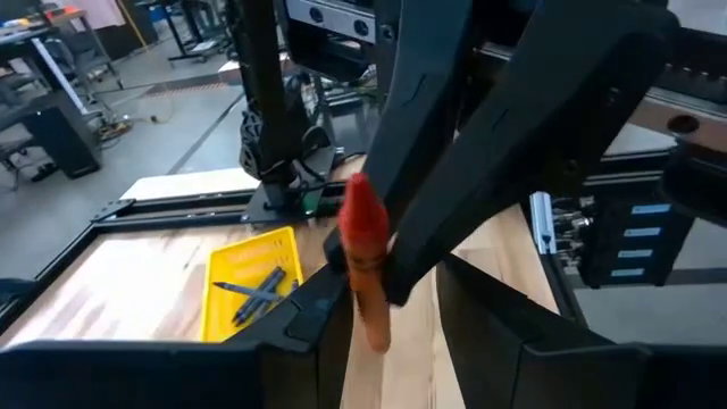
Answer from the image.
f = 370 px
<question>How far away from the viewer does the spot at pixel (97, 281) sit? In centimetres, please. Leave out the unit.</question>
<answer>56.6</answer>
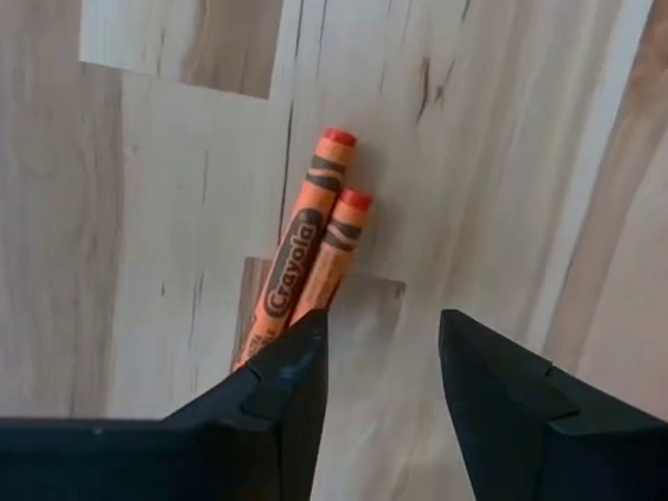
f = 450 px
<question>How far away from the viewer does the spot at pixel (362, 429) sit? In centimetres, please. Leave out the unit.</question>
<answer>13.5</answer>
